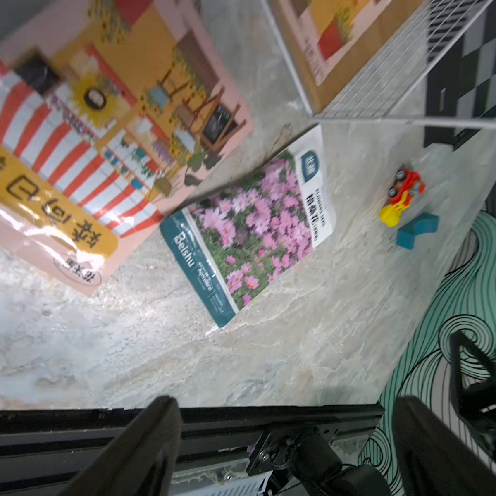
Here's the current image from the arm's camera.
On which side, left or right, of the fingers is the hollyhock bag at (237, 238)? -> left
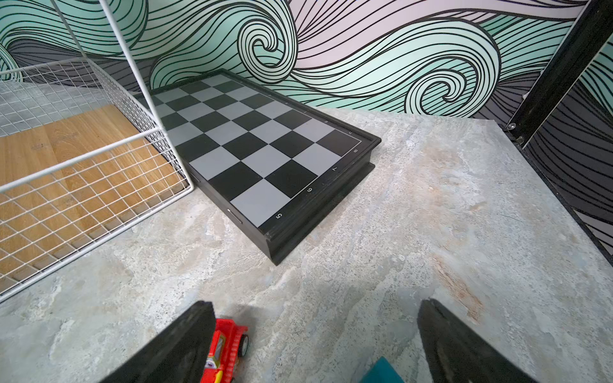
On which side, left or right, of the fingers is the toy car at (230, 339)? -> left
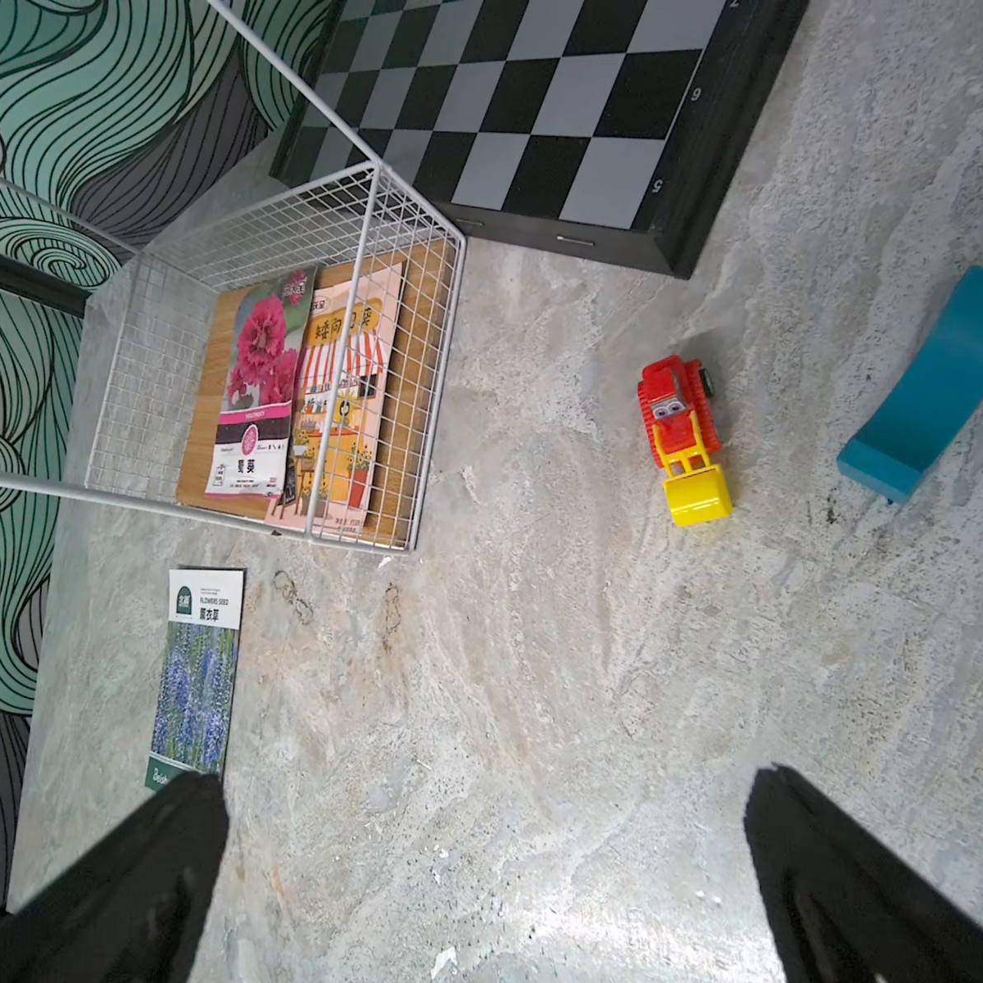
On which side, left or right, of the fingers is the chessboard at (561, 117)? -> right
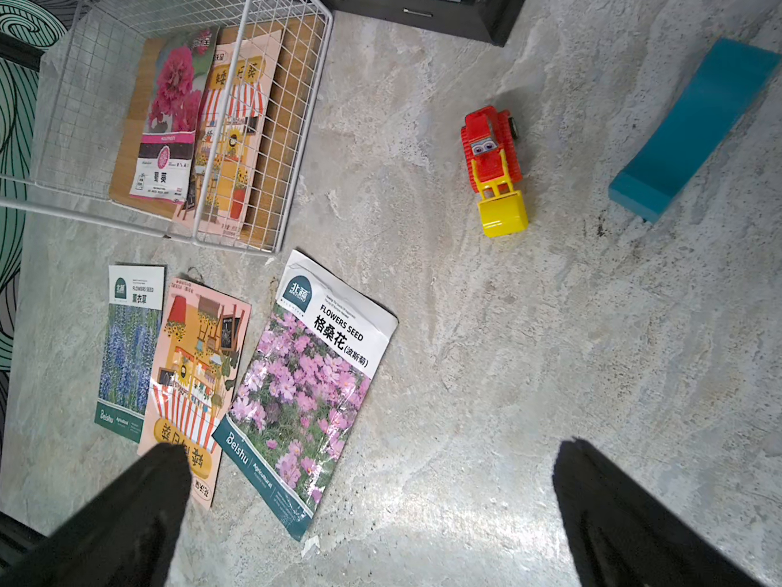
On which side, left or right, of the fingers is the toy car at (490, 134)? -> right
